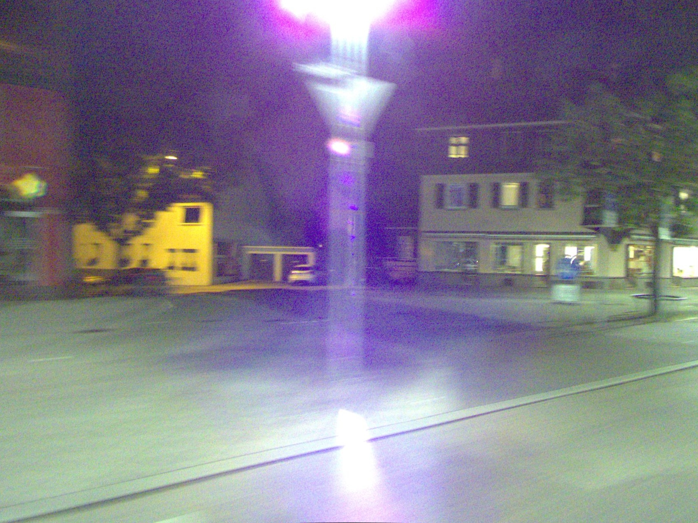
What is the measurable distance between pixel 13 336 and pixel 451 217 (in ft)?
75.0

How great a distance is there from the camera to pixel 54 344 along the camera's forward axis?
729 cm

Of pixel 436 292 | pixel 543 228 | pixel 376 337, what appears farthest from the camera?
pixel 543 228

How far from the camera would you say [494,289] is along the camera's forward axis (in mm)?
20832

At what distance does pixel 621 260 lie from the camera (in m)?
24.9

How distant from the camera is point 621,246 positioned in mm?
24841

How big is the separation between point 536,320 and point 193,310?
30.8 ft

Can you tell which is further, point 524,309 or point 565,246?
point 565,246

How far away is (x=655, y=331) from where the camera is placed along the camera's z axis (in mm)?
9413

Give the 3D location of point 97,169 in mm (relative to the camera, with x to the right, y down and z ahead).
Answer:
(-13825, -4891, 23825)

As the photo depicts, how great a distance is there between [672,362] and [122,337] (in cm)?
926

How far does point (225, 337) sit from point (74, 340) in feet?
8.39

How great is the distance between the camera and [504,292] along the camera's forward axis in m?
19.3

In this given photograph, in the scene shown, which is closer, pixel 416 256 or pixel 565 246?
pixel 416 256

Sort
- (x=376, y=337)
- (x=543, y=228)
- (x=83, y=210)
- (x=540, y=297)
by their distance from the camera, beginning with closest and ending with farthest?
(x=376, y=337), (x=83, y=210), (x=540, y=297), (x=543, y=228)

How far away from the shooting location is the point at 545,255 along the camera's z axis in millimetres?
26006

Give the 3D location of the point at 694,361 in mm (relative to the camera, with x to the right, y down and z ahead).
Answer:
(5557, 1537, 6840)

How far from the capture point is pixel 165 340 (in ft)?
25.2

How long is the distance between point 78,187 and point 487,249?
75.3 feet

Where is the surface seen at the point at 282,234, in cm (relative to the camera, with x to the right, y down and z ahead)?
(-1005, -387, 6491)

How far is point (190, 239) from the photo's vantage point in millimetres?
31434

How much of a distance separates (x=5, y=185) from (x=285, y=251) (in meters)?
23.2

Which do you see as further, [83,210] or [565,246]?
[565,246]
